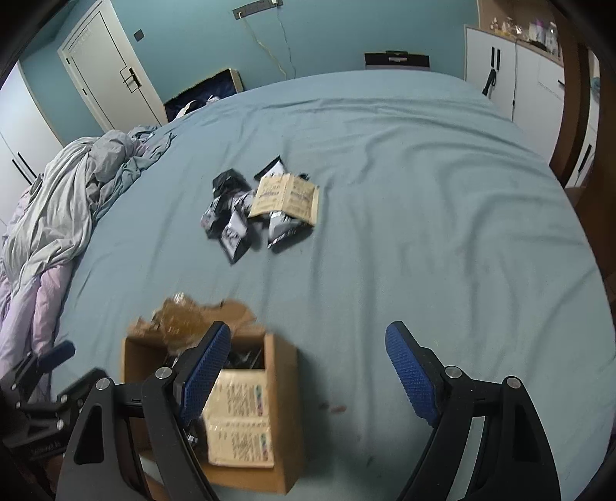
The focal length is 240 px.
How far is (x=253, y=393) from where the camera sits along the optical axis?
0.178 metres

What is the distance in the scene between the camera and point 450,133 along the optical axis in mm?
343

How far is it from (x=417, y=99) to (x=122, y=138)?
924mm

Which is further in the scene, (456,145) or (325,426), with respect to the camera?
(456,145)

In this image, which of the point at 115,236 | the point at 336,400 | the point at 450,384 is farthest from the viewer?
the point at 115,236

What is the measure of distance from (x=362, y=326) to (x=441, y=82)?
76.0 centimetres

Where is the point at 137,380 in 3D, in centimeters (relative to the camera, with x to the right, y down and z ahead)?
(-18.1, 12.5, 18.1)

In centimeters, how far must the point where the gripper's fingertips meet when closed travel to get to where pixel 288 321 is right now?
12.1

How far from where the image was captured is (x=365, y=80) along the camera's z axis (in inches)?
21.30

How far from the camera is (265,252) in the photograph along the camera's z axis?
29.6 cm

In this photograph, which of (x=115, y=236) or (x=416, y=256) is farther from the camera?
(x=115, y=236)

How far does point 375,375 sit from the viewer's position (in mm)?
199

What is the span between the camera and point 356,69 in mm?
1182

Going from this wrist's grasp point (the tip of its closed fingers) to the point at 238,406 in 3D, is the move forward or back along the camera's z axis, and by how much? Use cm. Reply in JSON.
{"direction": "forward", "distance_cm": 4.2}

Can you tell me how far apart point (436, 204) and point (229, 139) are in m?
0.471

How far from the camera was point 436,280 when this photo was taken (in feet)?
0.744

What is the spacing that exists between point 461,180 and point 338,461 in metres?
0.386

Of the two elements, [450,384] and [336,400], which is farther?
[336,400]

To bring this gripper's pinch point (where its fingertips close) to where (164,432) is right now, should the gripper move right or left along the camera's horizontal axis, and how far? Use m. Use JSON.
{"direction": "left", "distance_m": 0.041}

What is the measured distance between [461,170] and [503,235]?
0.127 metres

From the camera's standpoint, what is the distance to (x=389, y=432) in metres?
0.169

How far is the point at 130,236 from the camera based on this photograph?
39.9cm

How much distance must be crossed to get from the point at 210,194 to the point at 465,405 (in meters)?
0.434

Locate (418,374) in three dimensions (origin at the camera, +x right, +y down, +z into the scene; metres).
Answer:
(0.041, 0.042, 0.075)

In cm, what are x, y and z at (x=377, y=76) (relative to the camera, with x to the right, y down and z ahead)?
(21.8, -58.4, 55.4)

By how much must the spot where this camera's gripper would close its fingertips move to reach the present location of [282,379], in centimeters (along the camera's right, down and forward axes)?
(-2.0, 5.1, 3.5)

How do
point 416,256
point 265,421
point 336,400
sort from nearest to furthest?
point 265,421
point 336,400
point 416,256
